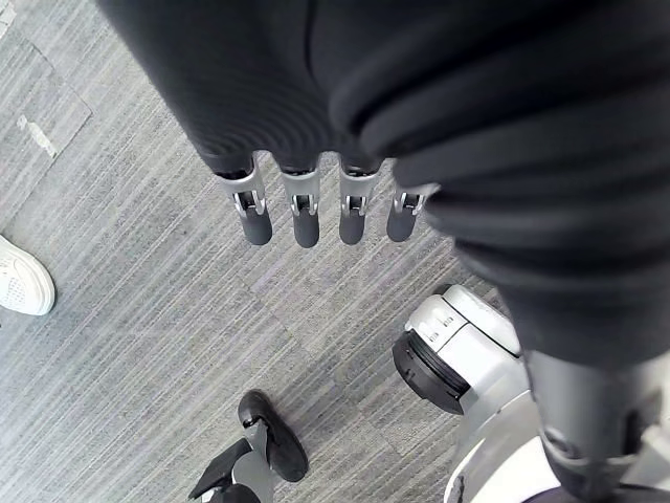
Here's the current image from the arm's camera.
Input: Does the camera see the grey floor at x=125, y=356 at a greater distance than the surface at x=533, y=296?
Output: yes
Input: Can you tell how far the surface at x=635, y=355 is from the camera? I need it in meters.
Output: 0.069 meters
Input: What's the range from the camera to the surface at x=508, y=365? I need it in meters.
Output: 0.237 meters
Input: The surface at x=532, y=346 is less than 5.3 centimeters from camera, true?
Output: no
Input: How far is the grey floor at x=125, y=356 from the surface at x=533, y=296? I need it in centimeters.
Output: 74.6 centimeters
